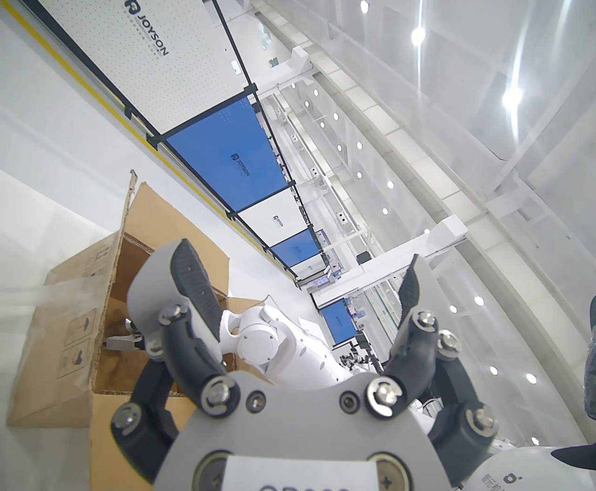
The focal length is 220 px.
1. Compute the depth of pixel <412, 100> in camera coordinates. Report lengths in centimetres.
Looks like 546.9 cm.
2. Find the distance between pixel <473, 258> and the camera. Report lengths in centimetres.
Its depth is about 540.2 cm.
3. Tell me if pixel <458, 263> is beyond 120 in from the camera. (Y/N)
Y
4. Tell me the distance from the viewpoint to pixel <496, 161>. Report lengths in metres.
4.349 m, roughly.
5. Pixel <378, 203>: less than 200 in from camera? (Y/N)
N
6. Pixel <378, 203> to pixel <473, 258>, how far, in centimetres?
The distance is about 338.9 cm.
